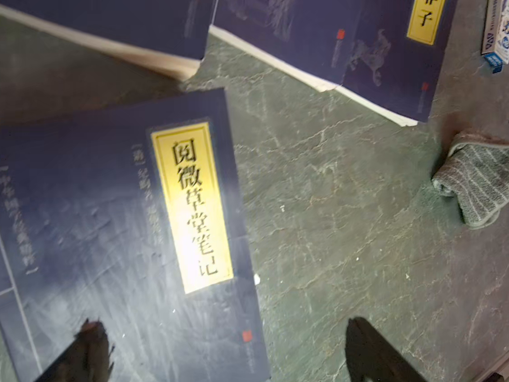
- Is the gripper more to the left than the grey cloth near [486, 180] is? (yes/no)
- Yes.
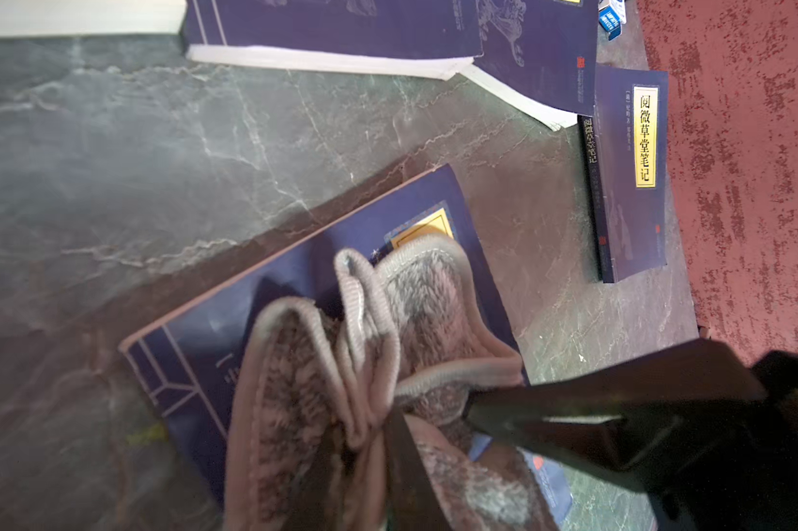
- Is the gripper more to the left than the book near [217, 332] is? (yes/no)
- No.
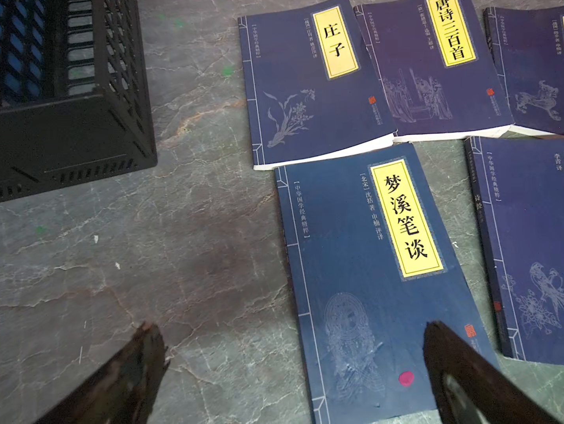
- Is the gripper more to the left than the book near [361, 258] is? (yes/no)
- Yes.
